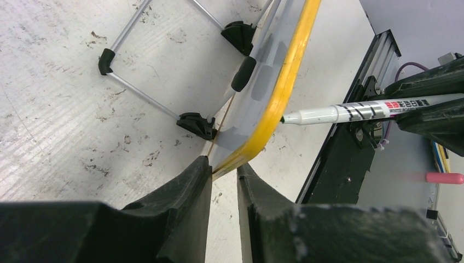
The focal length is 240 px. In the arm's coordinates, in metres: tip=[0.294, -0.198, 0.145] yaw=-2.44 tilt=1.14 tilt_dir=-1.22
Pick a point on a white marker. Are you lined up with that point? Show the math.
White marker: pixel (355, 112)
Spot straight below the gripper: (153, 163)
Offset right in the image ≈ 0.043 m
Offset up in the image ≈ 0.026 m
Image right, in the arm's axes = (cos(yaw), sin(yaw)) = (cos(-2.44), sin(-2.44)) = (-0.764, -0.645)
Image up, in the arm's axes = (-sin(yaw), cos(yaw)) = (0.645, -0.764)
Move = offset right · image right + offset up · image up = 0.043 · (-0.764, -0.645) + 0.026 · (0.645, -0.764) = (-0.016, -0.048) m
Goal = tip + move = (0.294, -0.198) + (-0.016, -0.048) = (0.278, -0.246) m
Length of the move = √((-0.016)² + (-0.048)²) = 0.051 m
Lined up (within 0.02 m)? 0.051 ≥ 0.02, so no
